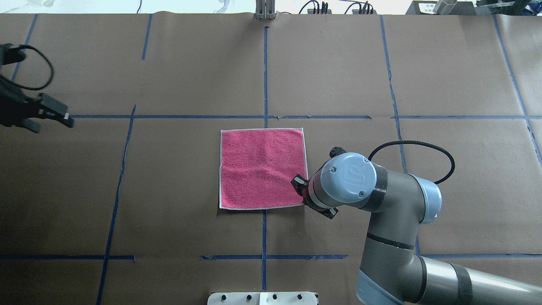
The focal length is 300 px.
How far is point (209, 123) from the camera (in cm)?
88.9
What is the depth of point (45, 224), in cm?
77.7
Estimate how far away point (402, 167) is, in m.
0.84
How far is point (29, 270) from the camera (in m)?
0.73
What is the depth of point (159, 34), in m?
0.99
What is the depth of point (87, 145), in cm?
85.9
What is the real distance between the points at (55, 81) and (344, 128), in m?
0.91
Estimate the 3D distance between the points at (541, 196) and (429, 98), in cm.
39.9
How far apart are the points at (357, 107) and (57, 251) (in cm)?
91.6
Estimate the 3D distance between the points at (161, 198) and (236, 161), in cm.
22.8
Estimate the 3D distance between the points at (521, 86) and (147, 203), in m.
1.19
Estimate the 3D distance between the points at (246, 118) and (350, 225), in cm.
42.5
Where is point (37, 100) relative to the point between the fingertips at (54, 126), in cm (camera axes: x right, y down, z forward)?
4.1, -4.2, -10.2
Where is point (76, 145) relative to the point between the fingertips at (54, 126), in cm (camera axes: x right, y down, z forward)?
-5.9, 4.1, 16.7
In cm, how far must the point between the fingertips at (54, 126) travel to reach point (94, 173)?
18.2
